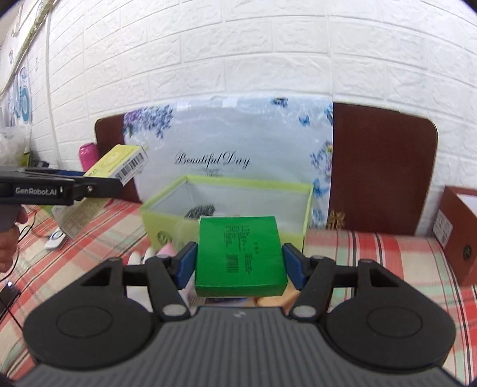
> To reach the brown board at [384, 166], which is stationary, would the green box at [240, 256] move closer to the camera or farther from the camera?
farther
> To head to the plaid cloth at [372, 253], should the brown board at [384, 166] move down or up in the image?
down
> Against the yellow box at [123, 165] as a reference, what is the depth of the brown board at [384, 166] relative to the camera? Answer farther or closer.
farther
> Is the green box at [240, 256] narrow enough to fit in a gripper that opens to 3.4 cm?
no
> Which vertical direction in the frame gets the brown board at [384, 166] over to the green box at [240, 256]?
down
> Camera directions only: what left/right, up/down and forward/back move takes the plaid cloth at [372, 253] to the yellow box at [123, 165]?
left: 34.9 cm, then up: 13.3 cm, then back: 12.3 cm
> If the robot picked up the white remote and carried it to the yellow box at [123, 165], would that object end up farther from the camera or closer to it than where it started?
closer
